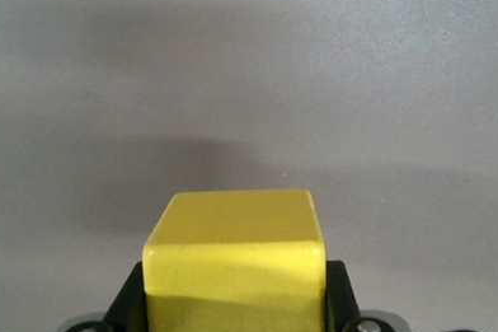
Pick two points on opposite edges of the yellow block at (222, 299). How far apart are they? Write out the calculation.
Physical size ≈ 4.8 cm
Edge pixels: (147, 301), (322, 297)
Apparent size = √((322 − 147)² + (301 − 297)²) = 175 px
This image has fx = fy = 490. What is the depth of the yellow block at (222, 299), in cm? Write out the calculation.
Distance = focal length × physical size / apparent size = 490 × 4.8 / 175 = 13.4 cm
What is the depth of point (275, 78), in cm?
24.4
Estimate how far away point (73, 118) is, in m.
0.248
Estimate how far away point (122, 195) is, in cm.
25.5
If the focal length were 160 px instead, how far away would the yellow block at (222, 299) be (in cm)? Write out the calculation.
Distance = focal length × physical size / apparent size = 160 × 4.8 / 175 = 4.4 cm
